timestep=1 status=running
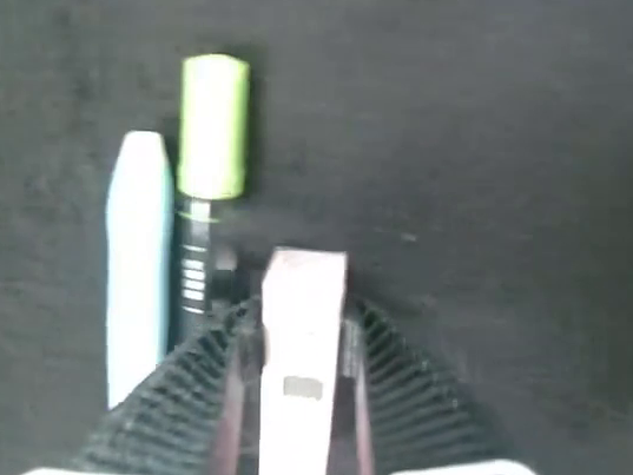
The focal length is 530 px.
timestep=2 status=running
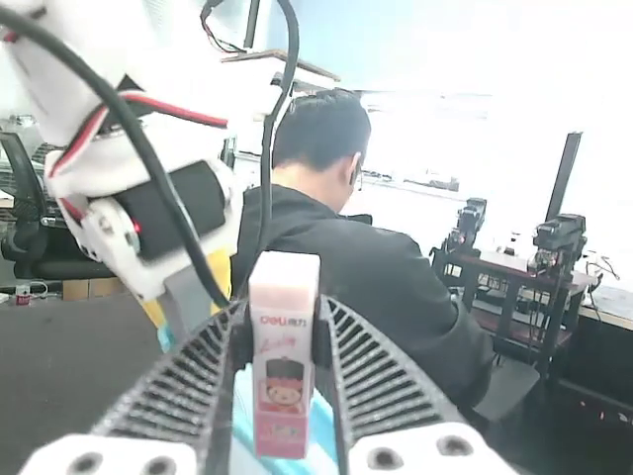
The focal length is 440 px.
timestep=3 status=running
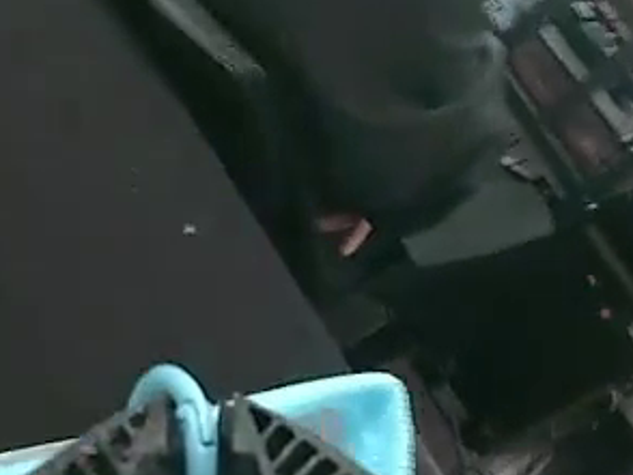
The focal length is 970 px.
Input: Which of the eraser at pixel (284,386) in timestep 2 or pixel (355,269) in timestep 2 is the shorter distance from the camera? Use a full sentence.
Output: Of the eraser at pixel (284,386) in timestep 2 and pixel (355,269) in timestep 2, the shallower in depth is the eraser at pixel (284,386) in timestep 2.
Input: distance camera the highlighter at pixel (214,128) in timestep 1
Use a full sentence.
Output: Relative to the camera, the highlighter at pixel (214,128) in timestep 1 sits at a depth of 10.8 cm.
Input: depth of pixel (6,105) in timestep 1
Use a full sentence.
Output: Measured from the camera, pixel (6,105) in timestep 1 is 11.3 cm away.
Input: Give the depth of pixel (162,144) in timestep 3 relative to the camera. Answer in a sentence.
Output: The camera's distance to pixel (162,144) in timestep 3 comes out to 52.6 cm.
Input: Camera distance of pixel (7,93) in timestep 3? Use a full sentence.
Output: Pixel (7,93) in timestep 3 has a depth from the camera of 47.9 cm.
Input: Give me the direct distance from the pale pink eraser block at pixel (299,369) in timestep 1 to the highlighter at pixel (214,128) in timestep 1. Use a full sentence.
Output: The segment joining the pale pink eraser block at pixel (299,369) in timestep 1 and the highlighter at pixel (214,128) in timestep 1 has a length of 5.7 cm.
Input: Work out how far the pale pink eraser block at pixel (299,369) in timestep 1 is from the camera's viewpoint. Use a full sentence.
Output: As far as I can tell, the pale pink eraser block at pixel (299,369) in timestep 1 is 12.3 cm from the camera.
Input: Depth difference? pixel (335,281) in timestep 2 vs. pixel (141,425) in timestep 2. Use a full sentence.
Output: From the camera, pixel (335,281) in timestep 2 is more distant than pixel (141,425) in timestep 2 by 55.7 cm.
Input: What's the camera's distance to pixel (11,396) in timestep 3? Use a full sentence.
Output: Seen from the camera, pixel (11,396) in timestep 3 lies at a depth of 38.8 cm.
